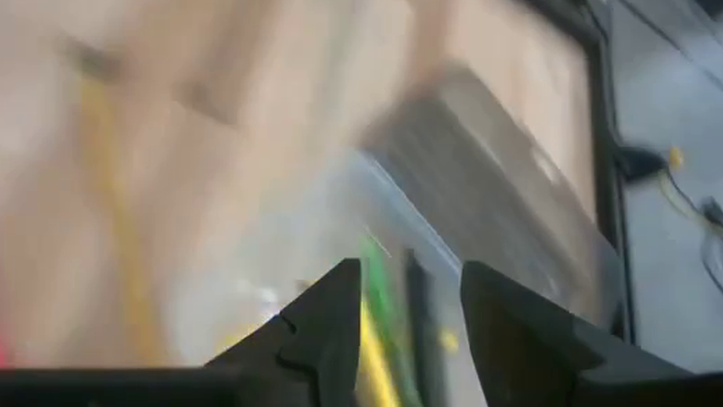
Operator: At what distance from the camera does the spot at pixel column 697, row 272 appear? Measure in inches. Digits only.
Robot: 87.0
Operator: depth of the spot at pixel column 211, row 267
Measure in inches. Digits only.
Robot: 9.0
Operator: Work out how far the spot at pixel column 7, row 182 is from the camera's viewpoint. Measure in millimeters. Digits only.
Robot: 198
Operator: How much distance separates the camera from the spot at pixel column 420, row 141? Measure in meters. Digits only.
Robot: 0.324
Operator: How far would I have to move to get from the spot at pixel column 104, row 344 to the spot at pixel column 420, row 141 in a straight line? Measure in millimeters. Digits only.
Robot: 226
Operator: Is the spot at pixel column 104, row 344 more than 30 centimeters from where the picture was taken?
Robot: no
